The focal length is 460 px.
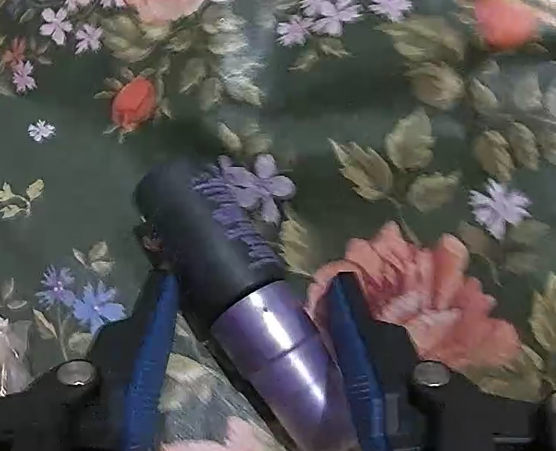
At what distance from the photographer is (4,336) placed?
0.356 feet

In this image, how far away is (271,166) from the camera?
130mm

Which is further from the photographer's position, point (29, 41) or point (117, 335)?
point (29, 41)

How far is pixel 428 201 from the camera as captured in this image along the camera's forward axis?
0.116m

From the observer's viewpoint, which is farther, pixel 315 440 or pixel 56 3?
pixel 56 3

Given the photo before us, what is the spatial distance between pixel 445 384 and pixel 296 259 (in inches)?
2.34

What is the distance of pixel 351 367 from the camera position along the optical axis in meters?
0.094

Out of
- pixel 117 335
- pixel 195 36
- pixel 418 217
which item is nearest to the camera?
pixel 117 335

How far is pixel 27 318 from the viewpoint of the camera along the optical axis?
0.115 metres

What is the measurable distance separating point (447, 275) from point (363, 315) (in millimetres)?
27

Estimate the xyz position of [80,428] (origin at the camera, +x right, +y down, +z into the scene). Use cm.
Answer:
(-3.3, 3.6, 7.0)

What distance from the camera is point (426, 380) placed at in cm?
8.1

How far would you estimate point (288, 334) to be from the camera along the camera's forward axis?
10.6cm

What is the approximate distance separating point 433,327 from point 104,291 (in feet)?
0.291

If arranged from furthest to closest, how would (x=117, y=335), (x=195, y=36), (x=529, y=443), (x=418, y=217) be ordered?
(x=195, y=36), (x=418, y=217), (x=117, y=335), (x=529, y=443)

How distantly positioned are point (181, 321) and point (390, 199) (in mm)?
64

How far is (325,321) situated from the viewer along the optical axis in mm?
118

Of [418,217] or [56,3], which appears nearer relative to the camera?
[418,217]

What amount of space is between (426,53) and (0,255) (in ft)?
0.451

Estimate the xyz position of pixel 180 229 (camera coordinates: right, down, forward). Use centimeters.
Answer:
(-2.4, 0.1, 11.5)

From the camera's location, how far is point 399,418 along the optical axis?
7.6 centimetres

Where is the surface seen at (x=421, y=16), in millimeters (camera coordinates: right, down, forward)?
(42, -58, 118)
